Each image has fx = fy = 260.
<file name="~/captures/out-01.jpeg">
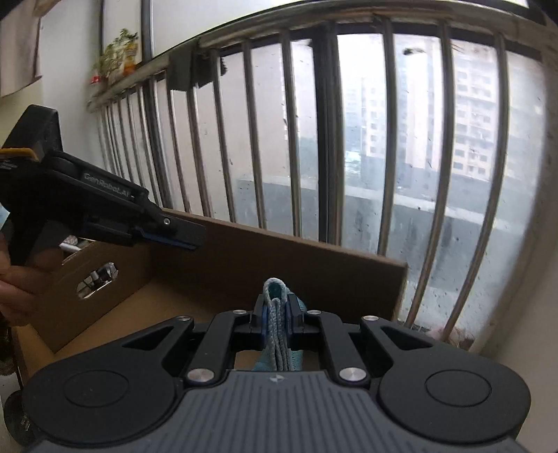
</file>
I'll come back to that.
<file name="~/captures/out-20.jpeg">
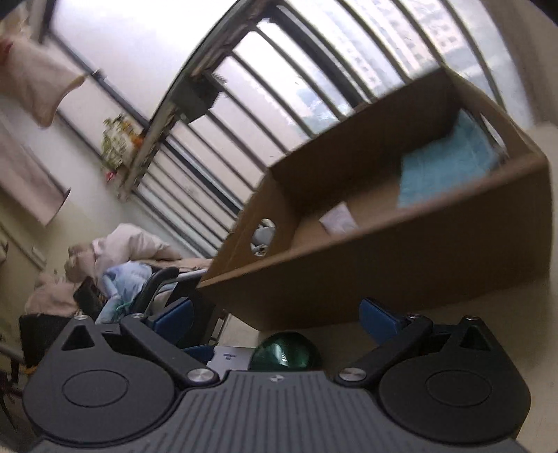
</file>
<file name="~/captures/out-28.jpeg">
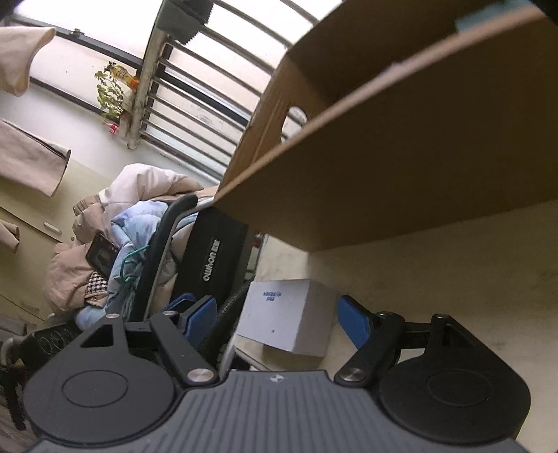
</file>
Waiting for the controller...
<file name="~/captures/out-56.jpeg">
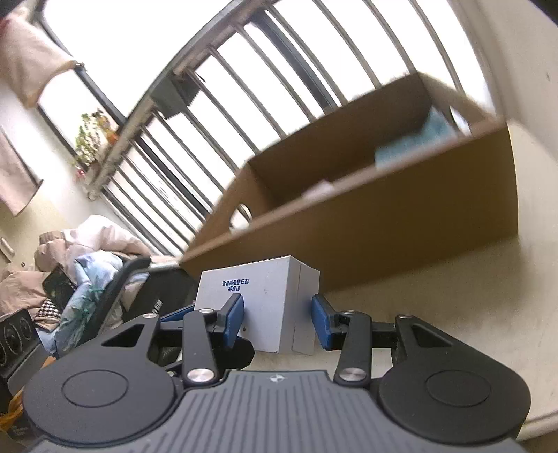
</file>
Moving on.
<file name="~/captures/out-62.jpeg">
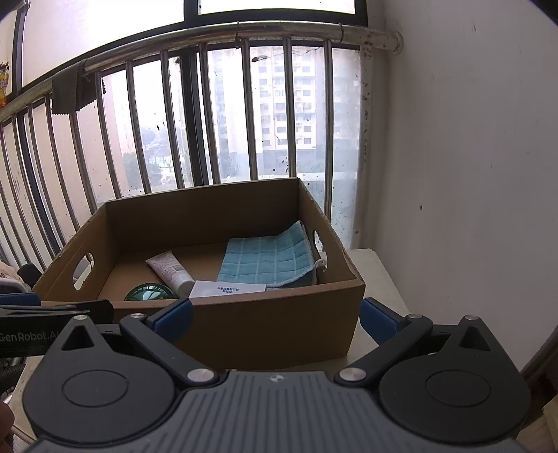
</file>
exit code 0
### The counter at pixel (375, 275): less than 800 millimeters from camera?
yes

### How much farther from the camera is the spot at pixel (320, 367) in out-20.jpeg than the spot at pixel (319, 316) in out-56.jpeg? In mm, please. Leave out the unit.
125

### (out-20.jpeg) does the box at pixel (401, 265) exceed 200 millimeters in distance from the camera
no

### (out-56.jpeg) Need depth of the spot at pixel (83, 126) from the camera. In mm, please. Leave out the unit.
965

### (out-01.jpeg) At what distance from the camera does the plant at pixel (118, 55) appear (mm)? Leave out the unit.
799

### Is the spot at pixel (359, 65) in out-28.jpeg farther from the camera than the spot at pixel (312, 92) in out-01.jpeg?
no

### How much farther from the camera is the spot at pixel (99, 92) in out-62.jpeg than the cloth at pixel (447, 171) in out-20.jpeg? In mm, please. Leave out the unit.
276

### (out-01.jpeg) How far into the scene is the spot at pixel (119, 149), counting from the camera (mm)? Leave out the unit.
1069

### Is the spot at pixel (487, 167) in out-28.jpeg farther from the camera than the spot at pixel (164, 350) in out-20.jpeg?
yes

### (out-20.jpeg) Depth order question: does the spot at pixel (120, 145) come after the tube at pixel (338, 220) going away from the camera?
yes

